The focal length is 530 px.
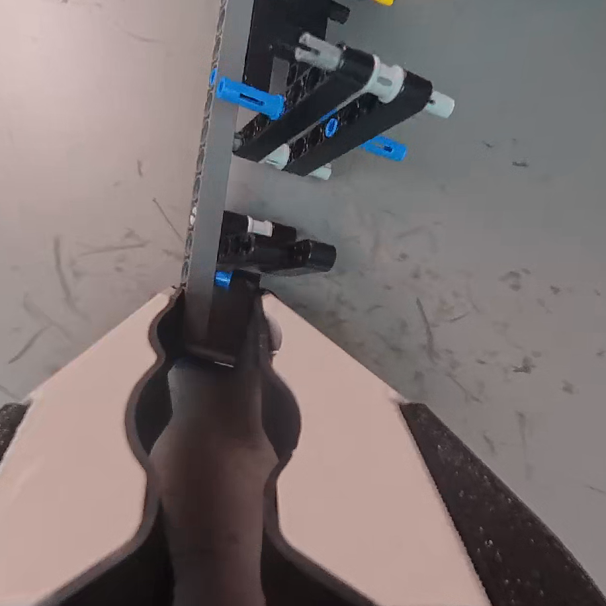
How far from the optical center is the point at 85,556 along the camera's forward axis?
0.06 meters

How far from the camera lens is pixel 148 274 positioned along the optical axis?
16.0cm

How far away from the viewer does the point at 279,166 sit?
0.559ft

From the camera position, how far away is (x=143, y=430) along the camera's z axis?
0.311 ft

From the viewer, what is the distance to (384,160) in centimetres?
19.2

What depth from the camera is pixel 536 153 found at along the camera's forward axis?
0.20 metres

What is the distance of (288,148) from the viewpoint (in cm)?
16.8

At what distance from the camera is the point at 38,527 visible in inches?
2.56
